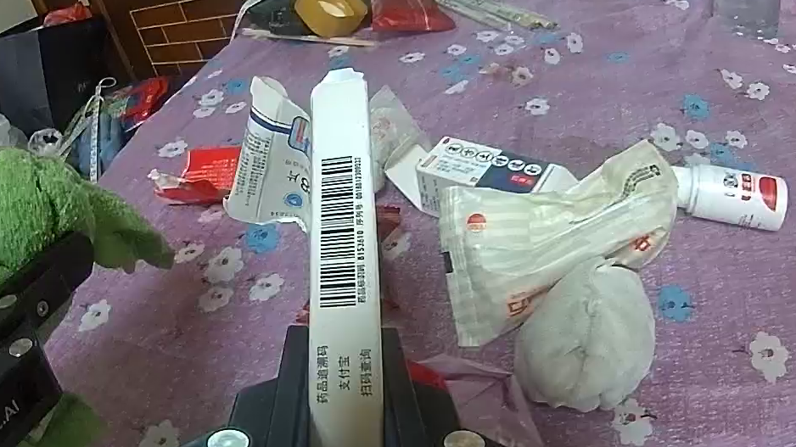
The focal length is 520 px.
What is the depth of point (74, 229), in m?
0.174
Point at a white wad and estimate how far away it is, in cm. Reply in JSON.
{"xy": [586, 342], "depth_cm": 16.4}
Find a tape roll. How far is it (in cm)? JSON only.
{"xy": [332, 7], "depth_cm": 53.4}
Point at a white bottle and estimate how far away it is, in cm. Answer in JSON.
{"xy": [735, 198], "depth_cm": 21.9}
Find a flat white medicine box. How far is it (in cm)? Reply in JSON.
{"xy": [340, 231], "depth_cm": 11.5}
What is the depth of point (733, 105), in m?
0.311
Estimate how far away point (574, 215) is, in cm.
22.1
